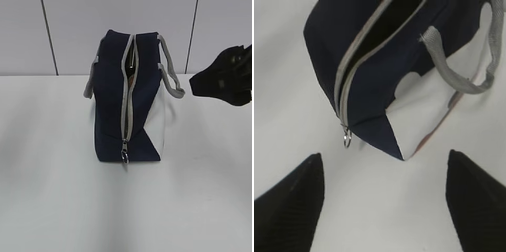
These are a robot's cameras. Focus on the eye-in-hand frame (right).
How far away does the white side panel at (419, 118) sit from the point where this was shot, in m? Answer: around 0.364 m
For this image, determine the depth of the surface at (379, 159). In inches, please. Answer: around 15.8 in
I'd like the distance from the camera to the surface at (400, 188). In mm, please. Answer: around 379 mm
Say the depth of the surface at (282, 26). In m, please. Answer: around 0.558 m
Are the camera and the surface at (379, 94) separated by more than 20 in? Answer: no
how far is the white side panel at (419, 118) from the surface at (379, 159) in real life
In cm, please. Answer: around 9.4 cm
